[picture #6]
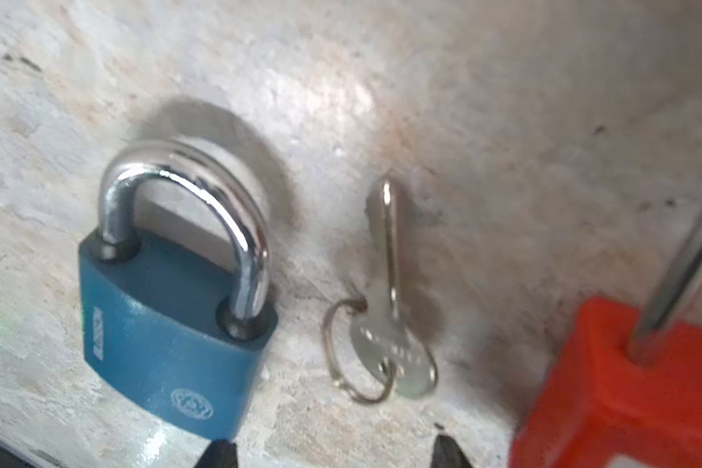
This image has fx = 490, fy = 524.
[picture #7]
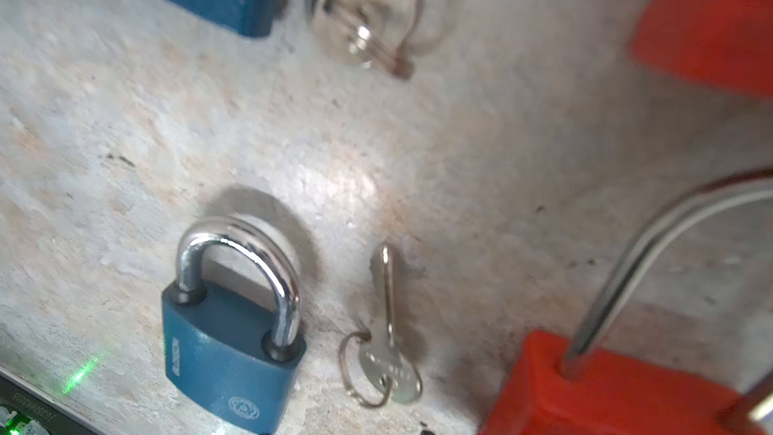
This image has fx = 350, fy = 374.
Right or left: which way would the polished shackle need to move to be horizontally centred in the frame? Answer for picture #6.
right
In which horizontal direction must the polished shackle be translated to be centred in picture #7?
right
